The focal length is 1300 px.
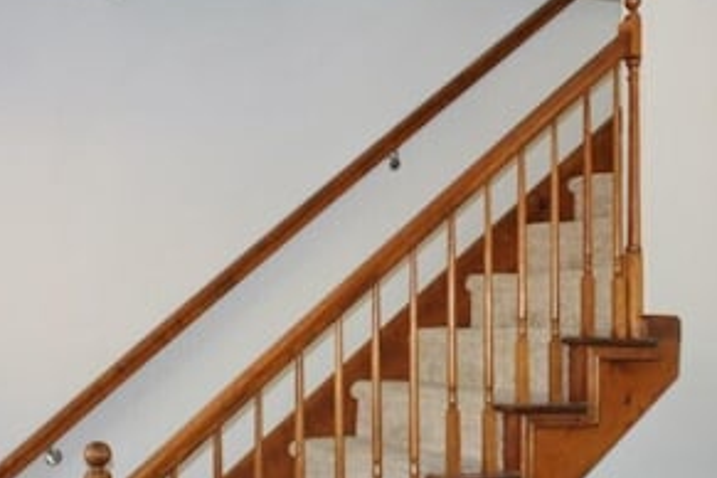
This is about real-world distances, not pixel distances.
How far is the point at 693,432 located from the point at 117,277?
189cm

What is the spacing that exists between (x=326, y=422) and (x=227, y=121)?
3.56 ft

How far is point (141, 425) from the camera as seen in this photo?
425 centimetres

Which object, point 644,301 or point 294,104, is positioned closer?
point 644,301

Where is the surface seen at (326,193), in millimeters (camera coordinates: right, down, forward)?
(-107, -154, 4496)

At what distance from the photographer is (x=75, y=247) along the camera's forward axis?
4190 millimetres

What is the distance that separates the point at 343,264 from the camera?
4.57m

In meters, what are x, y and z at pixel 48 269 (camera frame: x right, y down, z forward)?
(-0.97, 0.10, 4.16)

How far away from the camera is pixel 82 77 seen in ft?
13.9

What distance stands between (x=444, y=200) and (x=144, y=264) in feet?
4.25

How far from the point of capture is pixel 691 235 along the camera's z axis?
155 inches

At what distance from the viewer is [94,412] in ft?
13.7

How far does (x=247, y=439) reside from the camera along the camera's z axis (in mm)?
4403

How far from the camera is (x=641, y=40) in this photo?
3.85 metres

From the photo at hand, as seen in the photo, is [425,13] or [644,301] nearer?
[644,301]

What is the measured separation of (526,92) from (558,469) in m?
1.89

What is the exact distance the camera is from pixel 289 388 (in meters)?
4.38

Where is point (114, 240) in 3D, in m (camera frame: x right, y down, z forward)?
(-0.78, 0.01, 4.24)

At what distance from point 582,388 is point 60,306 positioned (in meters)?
1.68

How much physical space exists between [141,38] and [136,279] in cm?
78
